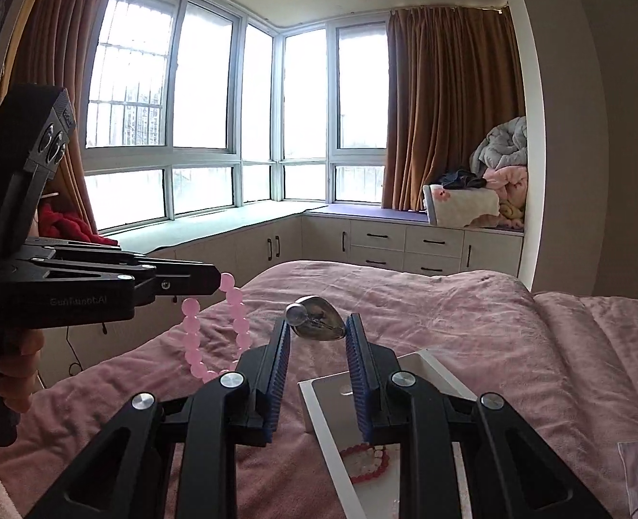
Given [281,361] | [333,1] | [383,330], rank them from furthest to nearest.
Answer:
1. [333,1]
2. [383,330]
3. [281,361]

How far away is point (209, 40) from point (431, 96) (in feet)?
5.678

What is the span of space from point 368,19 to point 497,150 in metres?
1.590

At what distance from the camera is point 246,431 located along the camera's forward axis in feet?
0.224

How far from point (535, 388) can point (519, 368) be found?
0.052 m

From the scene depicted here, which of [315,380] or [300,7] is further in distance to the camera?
[300,7]

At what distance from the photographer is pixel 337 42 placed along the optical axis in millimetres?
2107

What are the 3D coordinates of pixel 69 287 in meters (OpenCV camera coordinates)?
(-0.095, 0.012, 0.082)

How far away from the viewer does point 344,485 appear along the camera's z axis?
0.657 ft

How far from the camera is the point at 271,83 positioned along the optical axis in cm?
244.6

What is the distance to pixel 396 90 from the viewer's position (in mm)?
1922

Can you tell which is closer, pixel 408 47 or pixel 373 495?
pixel 373 495

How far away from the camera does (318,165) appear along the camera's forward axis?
253.8cm

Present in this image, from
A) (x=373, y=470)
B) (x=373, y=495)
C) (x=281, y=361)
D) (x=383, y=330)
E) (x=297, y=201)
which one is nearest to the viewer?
(x=281, y=361)

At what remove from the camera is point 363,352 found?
9.6 cm

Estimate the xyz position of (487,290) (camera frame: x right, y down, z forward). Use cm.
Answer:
(42.6, 8.2, 65.6)

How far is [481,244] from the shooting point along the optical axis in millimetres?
1523

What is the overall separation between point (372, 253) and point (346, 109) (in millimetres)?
1314

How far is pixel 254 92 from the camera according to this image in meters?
2.267

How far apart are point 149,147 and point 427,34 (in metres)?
2.133

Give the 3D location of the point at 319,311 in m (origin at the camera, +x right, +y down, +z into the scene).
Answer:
(0.000, 0.022, 0.122)

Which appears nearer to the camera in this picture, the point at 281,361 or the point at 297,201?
the point at 281,361

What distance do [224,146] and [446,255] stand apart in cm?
179.0
